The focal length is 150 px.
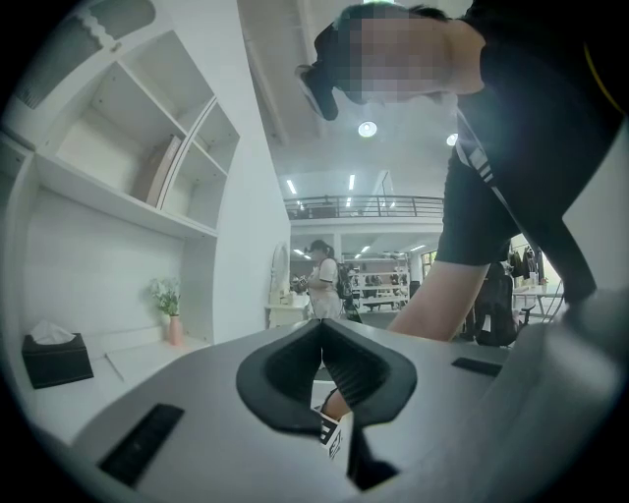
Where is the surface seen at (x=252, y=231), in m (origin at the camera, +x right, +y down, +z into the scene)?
(-0.617, -0.168, 1.358)

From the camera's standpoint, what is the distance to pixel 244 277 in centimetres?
115.8

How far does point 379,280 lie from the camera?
469.4cm

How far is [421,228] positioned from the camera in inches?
166.78

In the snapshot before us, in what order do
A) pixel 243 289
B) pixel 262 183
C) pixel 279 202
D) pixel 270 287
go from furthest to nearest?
pixel 279 202 > pixel 270 287 > pixel 262 183 > pixel 243 289

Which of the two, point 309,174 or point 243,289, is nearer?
point 243,289

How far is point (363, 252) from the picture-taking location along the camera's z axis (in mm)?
5355

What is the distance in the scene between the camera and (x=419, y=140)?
12.799 feet

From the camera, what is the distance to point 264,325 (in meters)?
1.52

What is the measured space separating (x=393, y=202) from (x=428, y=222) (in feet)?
4.41

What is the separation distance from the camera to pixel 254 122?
4.207 ft

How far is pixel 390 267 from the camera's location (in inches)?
192.57

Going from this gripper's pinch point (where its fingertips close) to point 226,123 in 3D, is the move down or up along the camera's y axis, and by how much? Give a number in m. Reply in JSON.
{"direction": "up", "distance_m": 0.765}

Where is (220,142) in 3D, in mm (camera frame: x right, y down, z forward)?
(-609, -676, 730)

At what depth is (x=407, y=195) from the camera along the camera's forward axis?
4587 mm

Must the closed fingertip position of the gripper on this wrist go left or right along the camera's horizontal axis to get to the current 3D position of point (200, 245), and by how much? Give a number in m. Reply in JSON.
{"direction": "left", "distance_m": 0.580}

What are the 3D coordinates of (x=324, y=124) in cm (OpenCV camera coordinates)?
(28.1, -408.4, 401.7)

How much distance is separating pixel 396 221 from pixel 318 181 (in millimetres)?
3127

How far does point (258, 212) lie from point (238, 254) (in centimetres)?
61.5

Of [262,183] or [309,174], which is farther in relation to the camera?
[309,174]

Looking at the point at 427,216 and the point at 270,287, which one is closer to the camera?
the point at 270,287

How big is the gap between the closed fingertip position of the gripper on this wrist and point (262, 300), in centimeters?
164.0

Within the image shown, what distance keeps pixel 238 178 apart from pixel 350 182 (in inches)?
194.25

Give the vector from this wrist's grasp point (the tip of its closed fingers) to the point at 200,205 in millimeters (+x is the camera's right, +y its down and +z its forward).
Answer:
(-614, -280, 541)

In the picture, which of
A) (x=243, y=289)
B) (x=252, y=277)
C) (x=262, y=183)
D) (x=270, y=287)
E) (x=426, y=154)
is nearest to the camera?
(x=243, y=289)

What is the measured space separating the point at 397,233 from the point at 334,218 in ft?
6.81

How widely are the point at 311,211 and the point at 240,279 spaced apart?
443.6 centimetres
